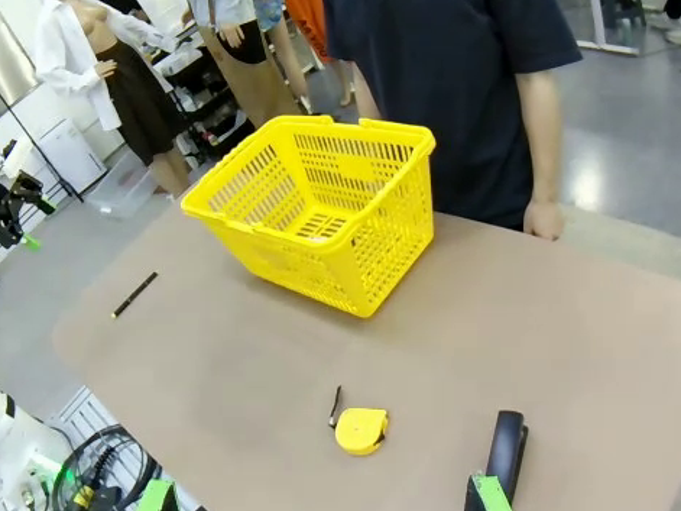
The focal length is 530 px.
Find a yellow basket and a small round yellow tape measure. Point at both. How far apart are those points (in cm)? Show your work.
Yellow basket: pixel (320, 203), depth ~ 97.0 cm
Small round yellow tape measure: pixel (359, 432), depth ~ 62.9 cm
Difference in the image plane ~ 36.1 cm
Depth difference = 97.0 - 62.9 = 34.1 cm
Straight-line distance = sqrt(difference in the image plane**2 + depth difference**2) = sqrt(36.1**2 + 34.1**2) = 49.7 cm
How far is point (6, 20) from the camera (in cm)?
326.3
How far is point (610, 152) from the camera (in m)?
2.095
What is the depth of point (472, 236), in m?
0.793
